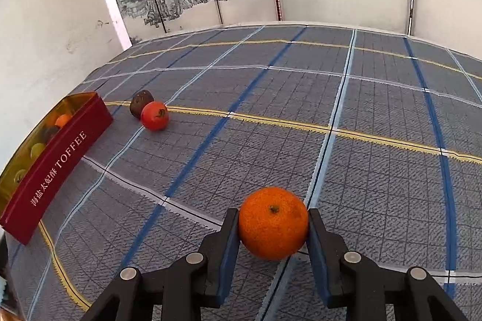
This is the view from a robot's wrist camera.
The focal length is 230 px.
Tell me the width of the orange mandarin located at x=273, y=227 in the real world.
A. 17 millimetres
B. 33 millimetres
B. 33 millimetres
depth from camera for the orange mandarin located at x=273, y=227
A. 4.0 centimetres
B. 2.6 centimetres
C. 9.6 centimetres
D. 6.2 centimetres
C. 9.6 centimetres
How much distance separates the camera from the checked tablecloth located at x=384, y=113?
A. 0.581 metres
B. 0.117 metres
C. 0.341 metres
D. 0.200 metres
D. 0.200 metres
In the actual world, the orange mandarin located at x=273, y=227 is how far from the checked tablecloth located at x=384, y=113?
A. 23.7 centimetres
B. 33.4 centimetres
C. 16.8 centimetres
C. 16.8 centimetres
